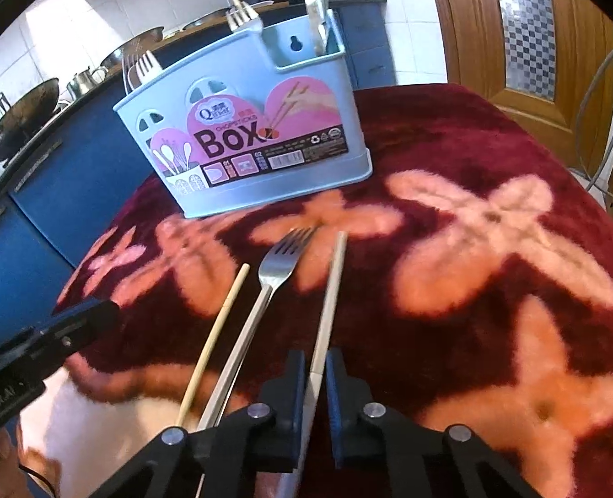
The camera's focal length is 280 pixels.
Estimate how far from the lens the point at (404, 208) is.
0.182 metres
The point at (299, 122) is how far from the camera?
0.190 metres
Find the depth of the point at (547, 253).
0.119 metres
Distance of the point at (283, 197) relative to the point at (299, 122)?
0.068 metres
